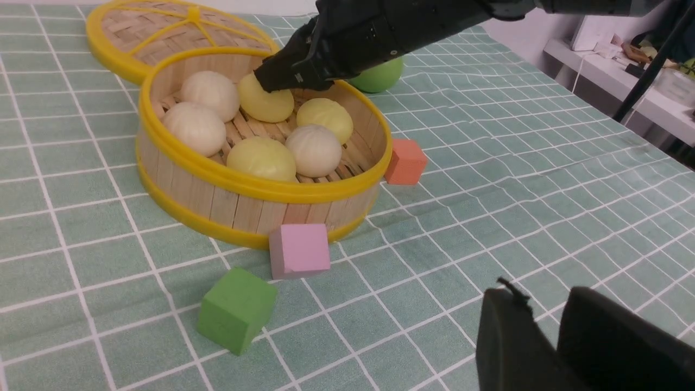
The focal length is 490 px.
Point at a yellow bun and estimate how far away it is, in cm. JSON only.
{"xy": [269, 106], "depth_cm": 46.7}
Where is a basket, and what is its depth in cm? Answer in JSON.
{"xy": [141, 30], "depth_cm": 55.0}
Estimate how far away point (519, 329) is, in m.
0.096
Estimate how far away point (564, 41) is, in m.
1.311
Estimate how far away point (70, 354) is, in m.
0.283
